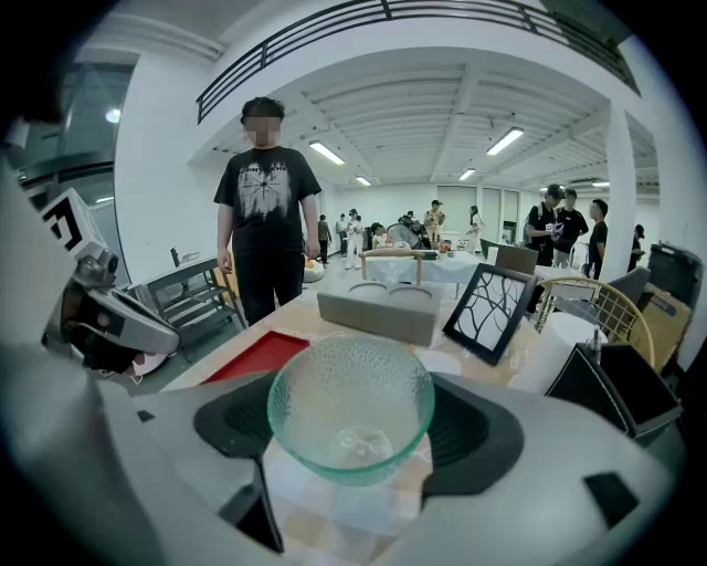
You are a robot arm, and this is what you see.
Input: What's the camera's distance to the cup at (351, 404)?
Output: Its depth is about 3.7 inches.
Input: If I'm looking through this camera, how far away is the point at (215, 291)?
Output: Its depth is about 55.5 inches.
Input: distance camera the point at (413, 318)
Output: 10.1 inches from the camera.
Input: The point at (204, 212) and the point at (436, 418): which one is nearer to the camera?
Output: The point at (436, 418), I think.
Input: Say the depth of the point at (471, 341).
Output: It's roughly 9.2 inches from the lens.
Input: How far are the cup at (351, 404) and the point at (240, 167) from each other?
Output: approx 37.0 inches
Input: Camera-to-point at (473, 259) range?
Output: Close to 65.1 inches.
